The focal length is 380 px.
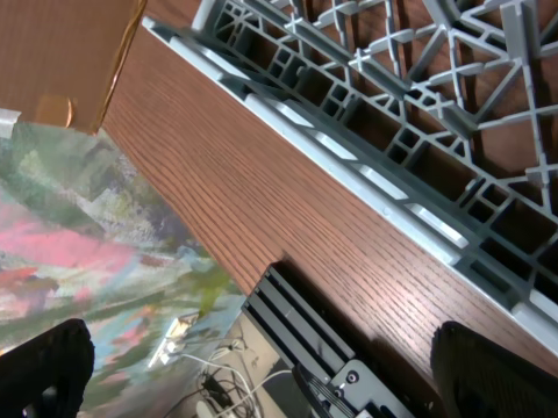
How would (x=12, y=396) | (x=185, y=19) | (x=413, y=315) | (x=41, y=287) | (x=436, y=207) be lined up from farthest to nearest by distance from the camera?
(x=41, y=287)
(x=185, y=19)
(x=413, y=315)
(x=436, y=207)
(x=12, y=396)

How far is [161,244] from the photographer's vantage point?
2.766 feet

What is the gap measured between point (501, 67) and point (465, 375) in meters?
0.232

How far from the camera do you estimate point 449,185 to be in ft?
0.878

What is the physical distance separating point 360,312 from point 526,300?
154 mm

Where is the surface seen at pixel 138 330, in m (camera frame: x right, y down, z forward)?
(-0.392, 0.339, 1.030)

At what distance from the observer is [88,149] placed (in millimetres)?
565

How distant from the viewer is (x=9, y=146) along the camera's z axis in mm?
483

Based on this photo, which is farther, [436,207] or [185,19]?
[185,19]

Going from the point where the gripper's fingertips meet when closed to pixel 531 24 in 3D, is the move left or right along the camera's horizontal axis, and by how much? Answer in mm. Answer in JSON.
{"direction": "right", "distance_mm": 132}

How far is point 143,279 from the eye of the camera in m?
0.884

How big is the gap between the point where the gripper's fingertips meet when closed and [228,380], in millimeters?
1664

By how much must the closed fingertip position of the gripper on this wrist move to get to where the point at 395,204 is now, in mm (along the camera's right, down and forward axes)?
(67, -36, 106)

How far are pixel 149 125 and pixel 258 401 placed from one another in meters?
1.361

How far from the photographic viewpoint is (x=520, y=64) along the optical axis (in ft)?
0.765

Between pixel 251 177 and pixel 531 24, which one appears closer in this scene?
pixel 531 24

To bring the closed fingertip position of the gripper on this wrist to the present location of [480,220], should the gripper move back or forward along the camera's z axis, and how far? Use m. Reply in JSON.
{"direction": "forward", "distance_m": 0.158}

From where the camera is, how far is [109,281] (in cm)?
80.7

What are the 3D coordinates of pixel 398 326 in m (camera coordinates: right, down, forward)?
(0.092, 0.092, 0.299)

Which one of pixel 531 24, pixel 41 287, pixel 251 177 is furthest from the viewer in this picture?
pixel 41 287

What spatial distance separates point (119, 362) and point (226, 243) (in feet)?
2.961

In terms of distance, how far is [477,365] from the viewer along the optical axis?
7.7 cm

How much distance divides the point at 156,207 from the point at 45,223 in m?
0.207

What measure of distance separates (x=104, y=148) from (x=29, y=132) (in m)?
0.110

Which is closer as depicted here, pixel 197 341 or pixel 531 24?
pixel 531 24

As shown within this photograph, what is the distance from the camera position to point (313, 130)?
24.8cm

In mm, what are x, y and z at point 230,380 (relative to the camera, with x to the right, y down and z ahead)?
(-206, 726, 1584)
